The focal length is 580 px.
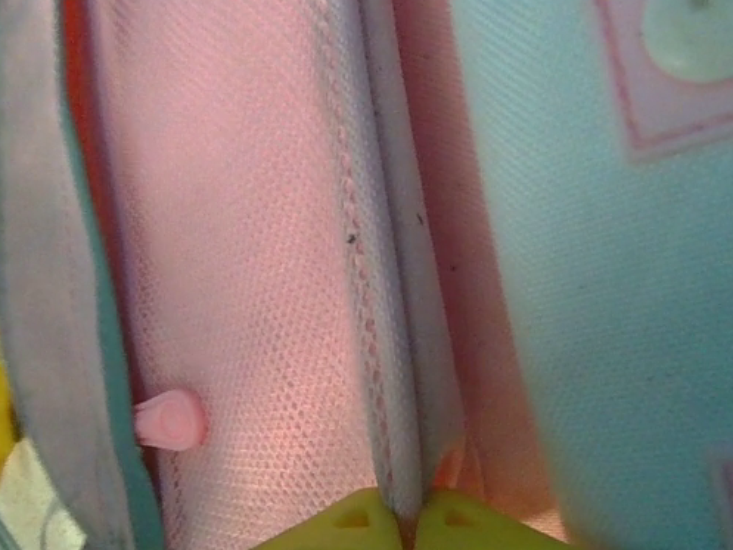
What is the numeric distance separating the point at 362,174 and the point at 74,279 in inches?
3.93

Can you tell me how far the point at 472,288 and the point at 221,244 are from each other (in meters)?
0.060

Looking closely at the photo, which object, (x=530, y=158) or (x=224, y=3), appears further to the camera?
(x=224, y=3)

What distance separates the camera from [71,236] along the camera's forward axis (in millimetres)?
155

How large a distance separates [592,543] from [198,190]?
10.4cm

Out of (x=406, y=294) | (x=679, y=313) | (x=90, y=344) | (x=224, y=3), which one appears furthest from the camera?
(x=90, y=344)

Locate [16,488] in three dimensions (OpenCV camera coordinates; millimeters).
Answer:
(-272, 167, 454)

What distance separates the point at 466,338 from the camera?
0.309 ft

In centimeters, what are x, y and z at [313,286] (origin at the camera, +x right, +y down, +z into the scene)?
(-1.0, 0.2, 10.8)

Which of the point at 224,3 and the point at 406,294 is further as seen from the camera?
the point at 224,3

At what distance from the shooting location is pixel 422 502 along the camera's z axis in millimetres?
82

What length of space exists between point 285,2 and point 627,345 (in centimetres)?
8.4

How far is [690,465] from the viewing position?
69 mm

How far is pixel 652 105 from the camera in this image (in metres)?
0.069

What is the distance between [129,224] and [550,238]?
110 mm

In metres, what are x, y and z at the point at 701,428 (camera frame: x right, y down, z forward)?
(0.042, 0.019, 0.068)

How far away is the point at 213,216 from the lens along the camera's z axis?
0.128m

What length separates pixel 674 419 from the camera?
0.070 m

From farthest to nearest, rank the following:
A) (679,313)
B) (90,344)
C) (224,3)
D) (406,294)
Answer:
1. (90,344)
2. (224,3)
3. (406,294)
4. (679,313)

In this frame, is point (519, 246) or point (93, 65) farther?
point (93, 65)

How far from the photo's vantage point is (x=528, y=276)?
0.083 m

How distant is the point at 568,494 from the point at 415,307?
0.036 meters

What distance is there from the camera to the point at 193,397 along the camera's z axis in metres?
0.133
